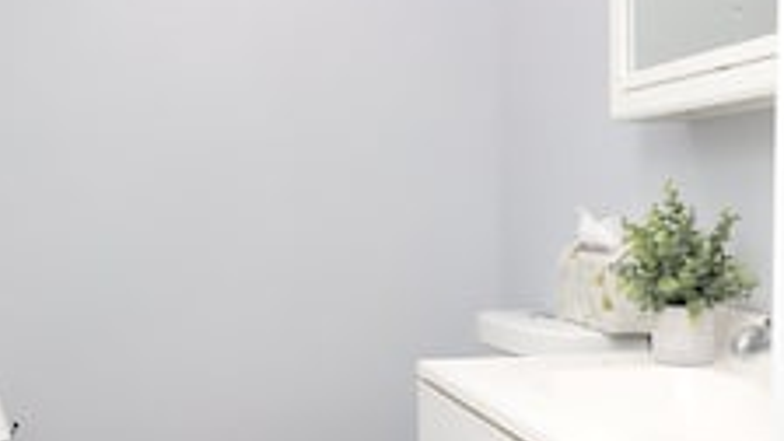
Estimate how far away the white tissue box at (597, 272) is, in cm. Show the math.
Edge pixels: (603, 217), (603, 334)
True size ≈ 21.8 cm
Size in pixels = 334 − 217 = 117 px
Focal length ≈ 1040 px
Depth = focal length × true size ÷ size in pixels = 1040 × 21.8 ÷ 117 = 193.8 cm
